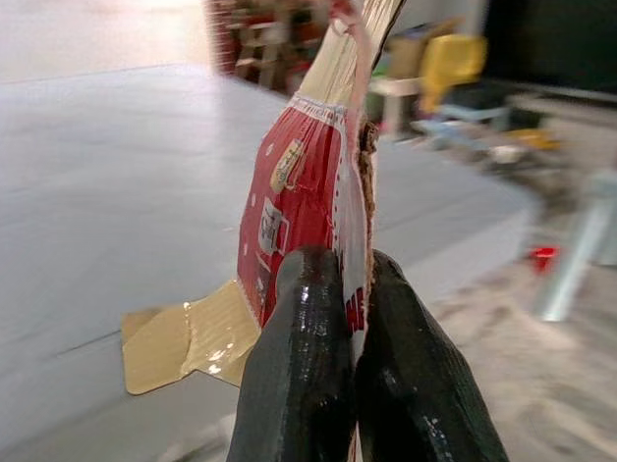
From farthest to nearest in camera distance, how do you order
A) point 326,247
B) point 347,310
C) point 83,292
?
1. point 83,292
2. point 326,247
3. point 347,310

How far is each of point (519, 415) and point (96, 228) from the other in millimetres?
980

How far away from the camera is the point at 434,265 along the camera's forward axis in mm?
223

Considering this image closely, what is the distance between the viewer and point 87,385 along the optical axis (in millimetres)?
160

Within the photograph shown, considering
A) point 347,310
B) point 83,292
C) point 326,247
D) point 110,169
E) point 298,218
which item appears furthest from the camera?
point 110,169

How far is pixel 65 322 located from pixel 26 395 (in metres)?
0.041

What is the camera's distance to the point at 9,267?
240mm

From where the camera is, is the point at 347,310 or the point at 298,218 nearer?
the point at 347,310

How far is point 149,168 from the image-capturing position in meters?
0.370

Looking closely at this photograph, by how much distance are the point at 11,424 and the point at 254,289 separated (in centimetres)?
10.3

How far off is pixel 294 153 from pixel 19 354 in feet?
0.507

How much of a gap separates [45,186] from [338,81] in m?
0.325

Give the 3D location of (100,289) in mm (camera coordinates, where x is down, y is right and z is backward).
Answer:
(32, -112, -214)

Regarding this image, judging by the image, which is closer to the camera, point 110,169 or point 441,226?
point 441,226

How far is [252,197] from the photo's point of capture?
15.7cm

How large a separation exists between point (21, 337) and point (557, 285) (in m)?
1.200

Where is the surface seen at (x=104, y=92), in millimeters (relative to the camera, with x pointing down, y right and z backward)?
(-276, -406, -794)

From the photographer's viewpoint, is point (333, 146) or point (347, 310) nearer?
point (347, 310)

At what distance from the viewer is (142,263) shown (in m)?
0.235

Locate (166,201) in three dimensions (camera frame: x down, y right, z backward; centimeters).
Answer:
(-2.2, -10.9, -30.5)

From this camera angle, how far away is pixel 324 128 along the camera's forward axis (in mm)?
120

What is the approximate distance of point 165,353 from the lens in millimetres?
168

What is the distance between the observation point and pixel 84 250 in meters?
0.251
